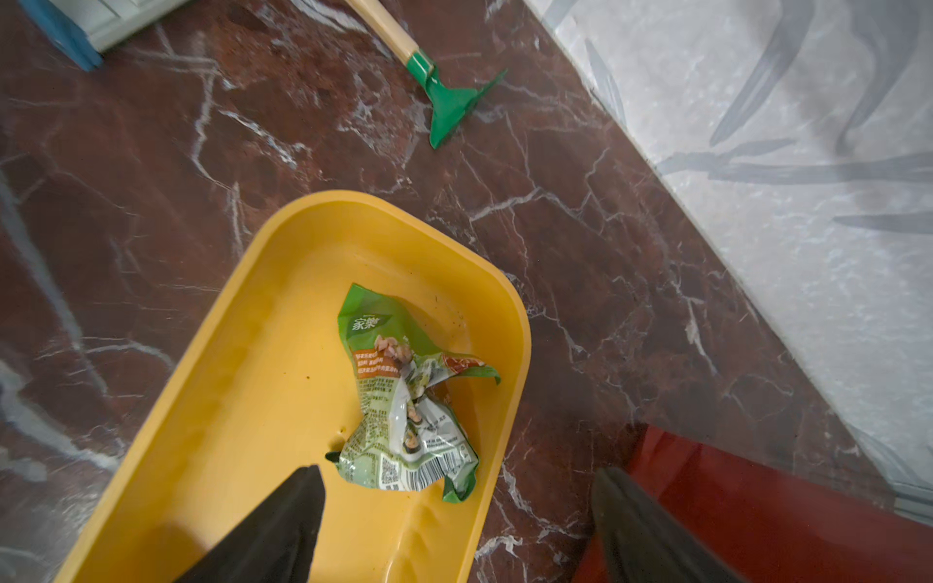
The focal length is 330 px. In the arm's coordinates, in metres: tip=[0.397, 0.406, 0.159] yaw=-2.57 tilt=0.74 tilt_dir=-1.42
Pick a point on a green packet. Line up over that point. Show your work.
Green packet: at (406, 448)
Going straight down, the gripper lands at: (404, 429)
Error right in the image ≈ 0.002 m
Error up in the image ≈ -0.008 m
Image right, in the arm's axes = (cos(yaw), sin(yaw)) = (cos(-2.57), sin(-2.57)) = (-0.841, -0.541)
Image up, in the arm's axes = (-sin(yaw), cos(yaw)) = (0.541, -0.841)
Move = error right · image right + error up · image up = 0.002 · (-0.841, -0.541) + (-0.008) · (0.541, -0.841) = (-0.006, 0.006) m
New position = tip + move = (0.397, 0.406) + (-0.006, 0.006) = (0.391, 0.412) m
Distance to move = √((-0.006)² + 0.006²) = 0.008 m
Lined up before moving (within 0.02 m)? 0.008 < 0.02, so yes
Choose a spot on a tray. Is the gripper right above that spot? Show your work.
Tray: at (257, 405)
Going straight down, the gripper lands at: (404, 429)
Error right in the image ≈ -0.078 m
Error up in the image ≈ 0.008 m
Image right, in the arm's axes = (cos(yaw), sin(yaw)) = (cos(-2.57), sin(-2.57)) = (-0.841, -0.541)
Image up, in the arm's axes = (-sin(yaw), cos(yaw)) = (0.541, -0.841)
Move = error right · image right + error up · image up = -0.078 · (-0.841, -0.541) + 0.008 · (0.541, -0.841) = (0.070, 0.035) m
New position = tip + move = (0.397, 0.406) + (0.070, 0.035) = (0.467, 0.441) m
Distance to move = √(0.070² + 0.035²) = 0.078 m
Lined up (within 0.02 m)? 0.078 ≥ 0.02, so no
